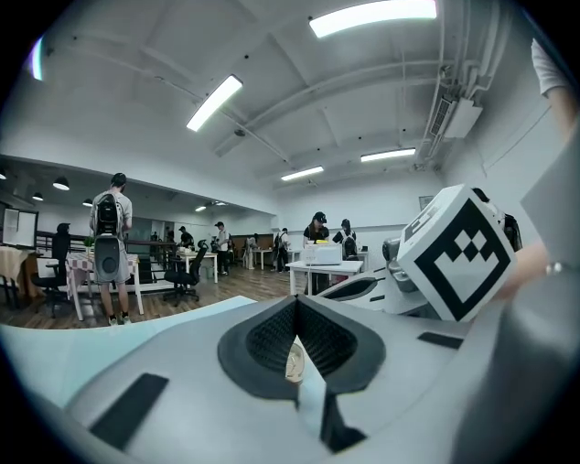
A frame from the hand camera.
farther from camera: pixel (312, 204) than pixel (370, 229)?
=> yes
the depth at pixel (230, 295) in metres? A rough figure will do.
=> Maybe 2.4 meters.
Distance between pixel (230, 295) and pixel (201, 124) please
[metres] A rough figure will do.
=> Around 3.0 meters.
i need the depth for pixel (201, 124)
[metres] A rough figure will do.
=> The depth is 1.5 meters.
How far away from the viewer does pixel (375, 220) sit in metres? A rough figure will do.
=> 3.5 meters from the camera.
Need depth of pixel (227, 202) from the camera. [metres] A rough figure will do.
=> Its depth is about 3.5 meters.
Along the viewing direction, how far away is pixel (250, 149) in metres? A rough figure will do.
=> It's 3.2 meters away.
